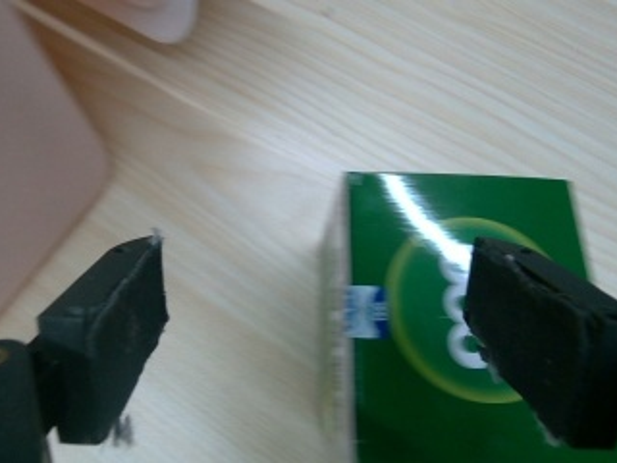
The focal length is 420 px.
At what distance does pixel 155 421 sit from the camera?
17.5cm

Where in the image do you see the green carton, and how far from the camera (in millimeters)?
(423,290), 125 millimeters

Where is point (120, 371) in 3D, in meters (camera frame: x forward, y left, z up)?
(0.071, 0.033, -0.025)

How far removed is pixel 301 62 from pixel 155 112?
0.087m

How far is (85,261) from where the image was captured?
19.3cm

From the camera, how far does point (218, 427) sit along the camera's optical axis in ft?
0.580

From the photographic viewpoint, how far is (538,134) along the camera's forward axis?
0.237 meters

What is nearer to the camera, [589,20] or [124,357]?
[124,357]

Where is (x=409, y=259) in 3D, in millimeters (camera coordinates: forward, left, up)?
(128, -30, -8)

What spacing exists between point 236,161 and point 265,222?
0.122 ft

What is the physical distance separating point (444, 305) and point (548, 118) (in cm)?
17.2

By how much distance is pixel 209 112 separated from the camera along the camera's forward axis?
0.735ft

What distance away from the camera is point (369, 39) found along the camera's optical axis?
24.9cm

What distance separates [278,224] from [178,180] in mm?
57

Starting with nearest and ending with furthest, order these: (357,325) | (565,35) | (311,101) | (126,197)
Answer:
(357,325), (126,197), (311,101), (565,35)

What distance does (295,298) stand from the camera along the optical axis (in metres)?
0.197

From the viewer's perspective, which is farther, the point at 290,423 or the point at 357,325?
the point at 290,423

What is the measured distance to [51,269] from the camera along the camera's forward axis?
0.626ft
